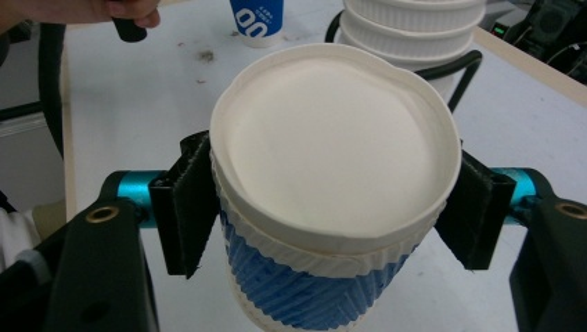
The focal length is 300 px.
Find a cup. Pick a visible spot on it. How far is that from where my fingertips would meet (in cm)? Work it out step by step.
Where the fingertips would meet: at (317, 183), depth ≈ 11.2 cm
Cup: at (259, 31), depth ≈ 38.6 cm
Ahead = object depth − fingertip depth = 38.6 − 11.2 = 27.4 cm
Right of the fingertips ≈ -5.2 cm
Down from the fingertips ≈ -18.0 cm
Straight-line distance = √(ahead² + right² + down²) = √(27.4² + (-5.2)² + (-18.0)²) = 33.2 cm
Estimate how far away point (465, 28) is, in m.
0.151
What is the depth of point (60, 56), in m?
0.321
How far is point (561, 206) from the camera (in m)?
0.067
